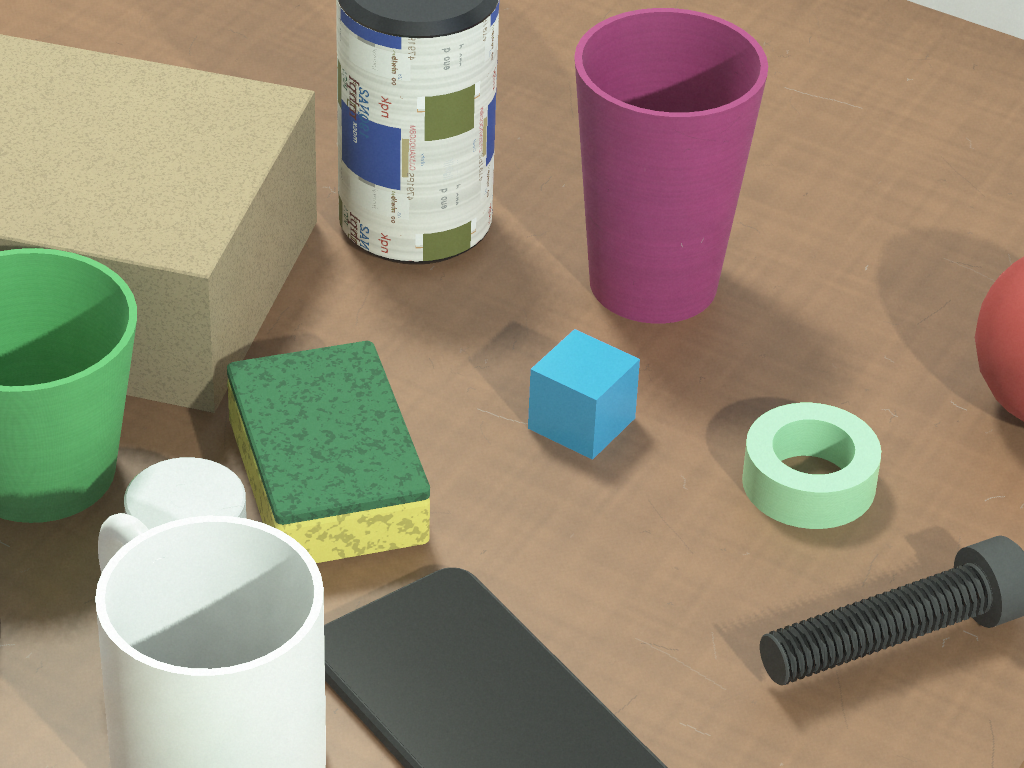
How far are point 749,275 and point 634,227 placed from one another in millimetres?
83

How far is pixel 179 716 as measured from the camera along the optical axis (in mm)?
918

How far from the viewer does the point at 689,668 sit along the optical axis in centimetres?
102.7

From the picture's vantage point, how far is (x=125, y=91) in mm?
1172

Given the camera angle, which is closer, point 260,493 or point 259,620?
point 259,620

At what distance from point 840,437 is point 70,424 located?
0.975 ft

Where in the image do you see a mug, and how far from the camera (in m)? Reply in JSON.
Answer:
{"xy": [210, 622], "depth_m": 0.990}

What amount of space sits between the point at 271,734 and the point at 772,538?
0.239 meters

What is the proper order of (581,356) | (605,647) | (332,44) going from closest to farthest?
(605,647), (581,356), (332,44)

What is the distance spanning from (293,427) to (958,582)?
25.6cm

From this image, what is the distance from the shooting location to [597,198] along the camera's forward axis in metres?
1.146

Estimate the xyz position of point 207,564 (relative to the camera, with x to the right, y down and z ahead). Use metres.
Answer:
(-0.104, 0.062, 0.972)

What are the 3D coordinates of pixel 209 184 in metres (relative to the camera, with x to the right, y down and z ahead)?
(-0.120, -0.079, 1.125)

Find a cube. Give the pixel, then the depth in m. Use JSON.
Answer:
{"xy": [583, 393], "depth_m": 1.095}

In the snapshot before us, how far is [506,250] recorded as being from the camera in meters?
1.212

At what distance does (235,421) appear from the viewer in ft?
3.622

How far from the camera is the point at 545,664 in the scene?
1.015 metres

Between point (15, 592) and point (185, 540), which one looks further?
point (15, 592)

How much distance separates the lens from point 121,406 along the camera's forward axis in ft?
3.493
